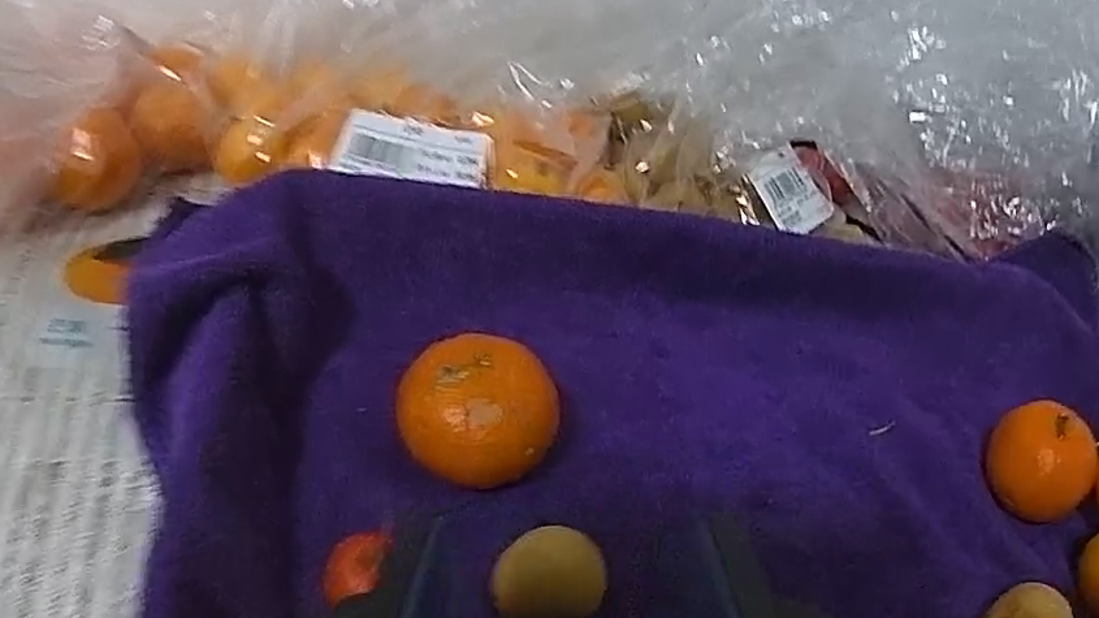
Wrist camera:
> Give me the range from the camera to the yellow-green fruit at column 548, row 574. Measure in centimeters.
17.5 cm
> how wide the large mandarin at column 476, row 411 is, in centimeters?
4.2 cm
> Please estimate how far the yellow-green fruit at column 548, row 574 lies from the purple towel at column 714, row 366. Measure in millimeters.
120 mm
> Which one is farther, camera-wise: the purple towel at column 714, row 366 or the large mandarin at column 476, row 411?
the purple towel
